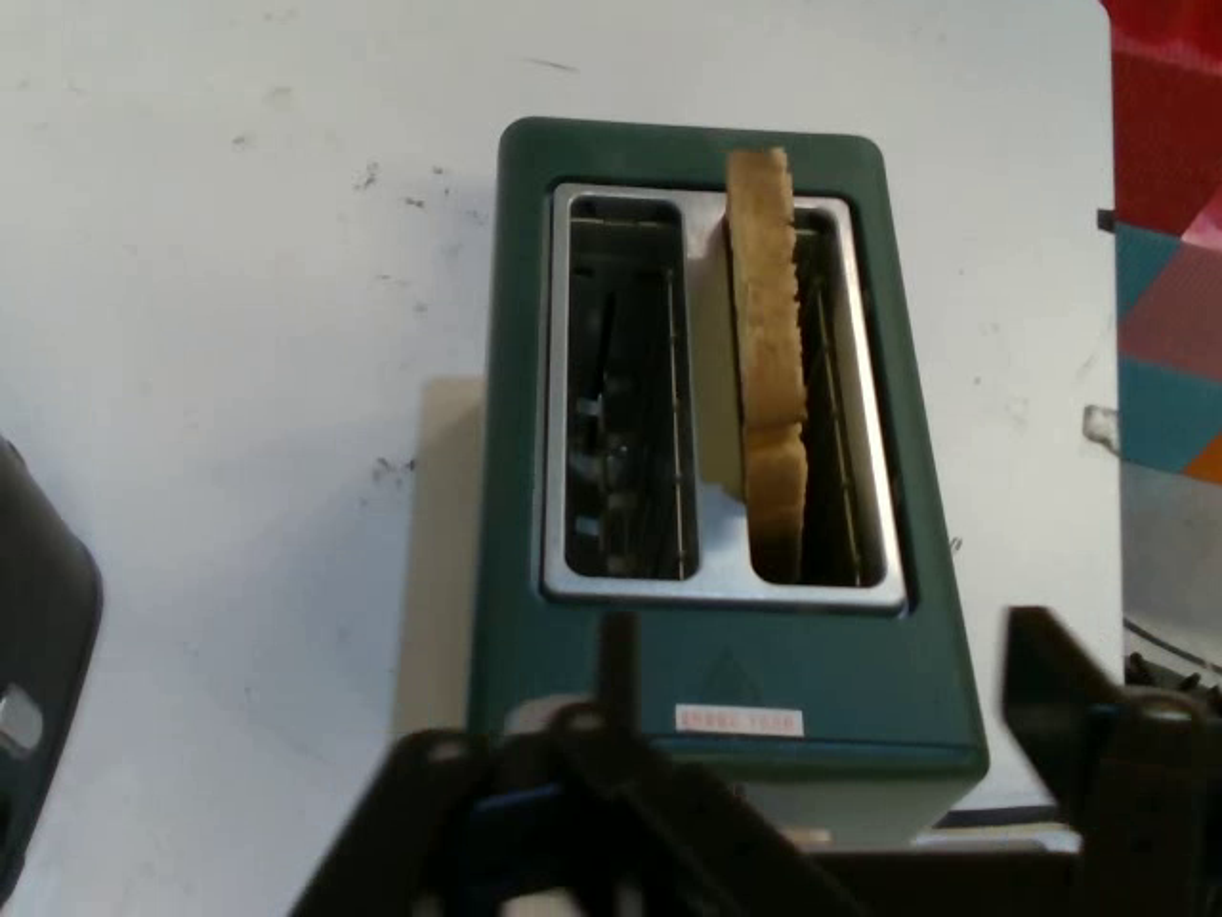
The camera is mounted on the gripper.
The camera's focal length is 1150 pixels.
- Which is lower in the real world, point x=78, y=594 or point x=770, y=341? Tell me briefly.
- Of point x=78, y=594 and point x=770, y=341, point x=78, y=594 is lower.
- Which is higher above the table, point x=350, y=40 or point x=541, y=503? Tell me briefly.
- The one that's higher is point x=541, y=503.
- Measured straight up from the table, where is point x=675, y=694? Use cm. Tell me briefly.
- Measured up from the table, point x=675, y=694 is at 15.7 centimetres.
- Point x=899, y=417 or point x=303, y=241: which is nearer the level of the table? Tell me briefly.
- Of point x=899, y=417 and point x=303, y=241, point x=303, y=241 is lower.
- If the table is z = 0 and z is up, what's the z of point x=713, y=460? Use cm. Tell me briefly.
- Measured up from the table, point x=713, y=460 is at 15.6 centimetres.
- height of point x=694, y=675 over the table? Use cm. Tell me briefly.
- Relative to the table, the height of point x=694, y=675 is 15.8 centimetres.
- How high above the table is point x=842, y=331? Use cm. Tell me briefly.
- Relative to the table, the height of point x=842, y=331 is 15.0 centimetres.
